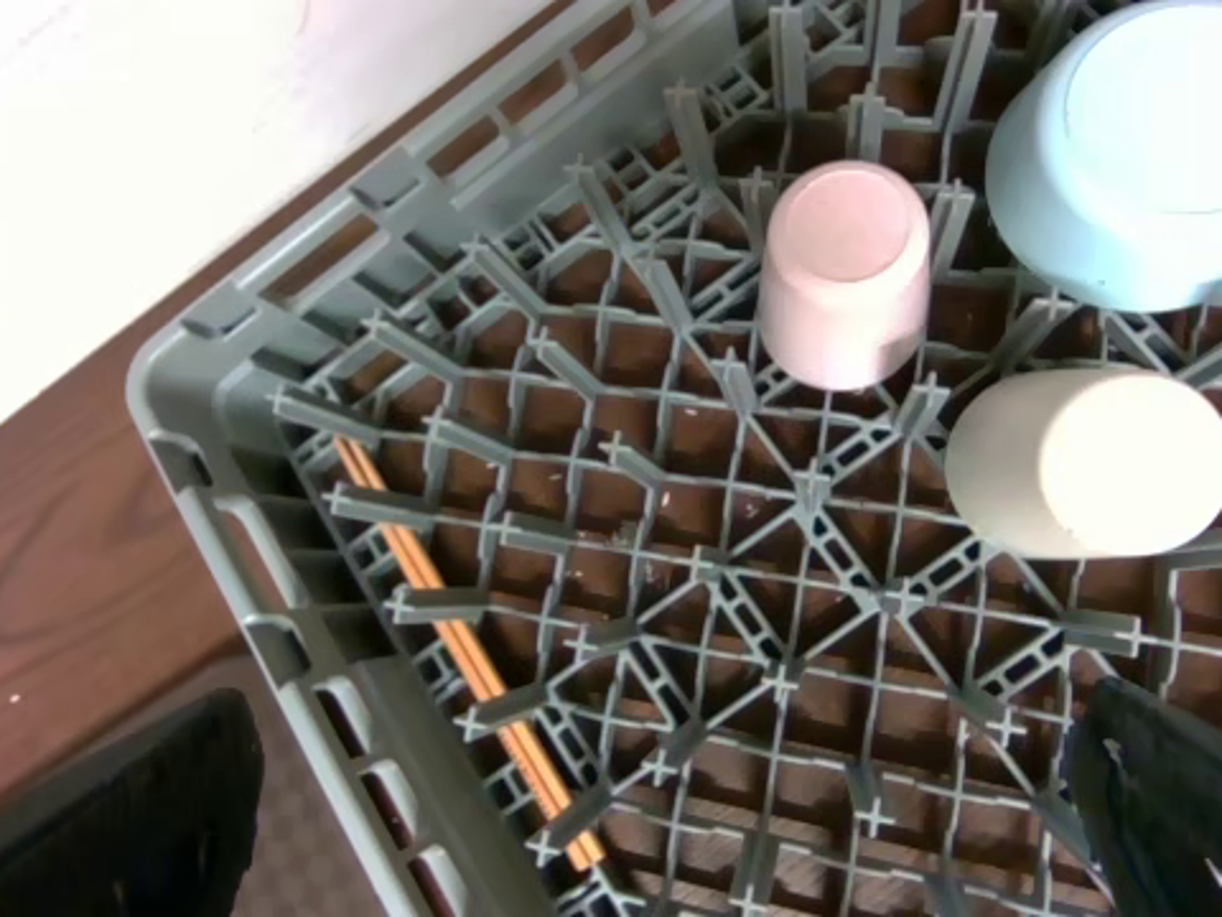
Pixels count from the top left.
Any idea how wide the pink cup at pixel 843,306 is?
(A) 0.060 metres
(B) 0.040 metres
A
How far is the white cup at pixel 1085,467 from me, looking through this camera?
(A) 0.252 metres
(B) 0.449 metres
A
